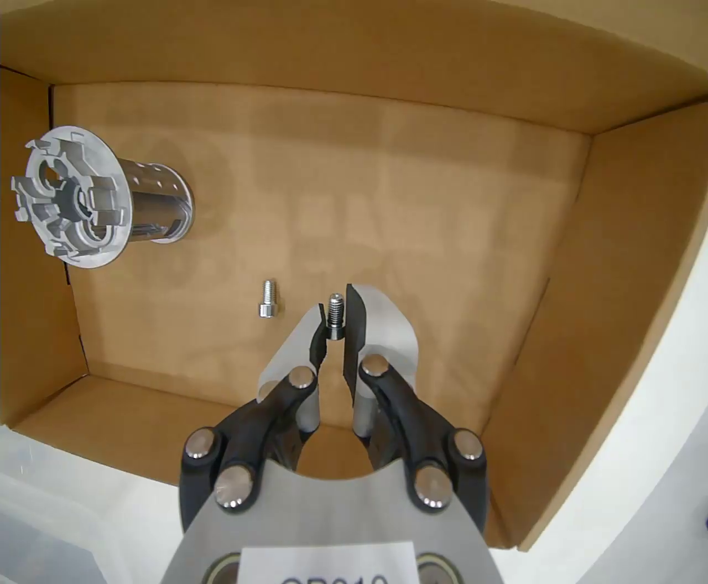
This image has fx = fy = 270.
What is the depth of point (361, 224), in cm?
14.6
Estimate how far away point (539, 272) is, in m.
0.143
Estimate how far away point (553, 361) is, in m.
0.130
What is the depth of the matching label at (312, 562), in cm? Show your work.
Actual span ≈ 3.2 cm
Endpoints: (240, 562), (415, 562)
Span in pixels = 415 - 240 = 175 px
Depth = focal length · actual span / span in pixels = 270 · 3.2 / 175 = 4.9 cm
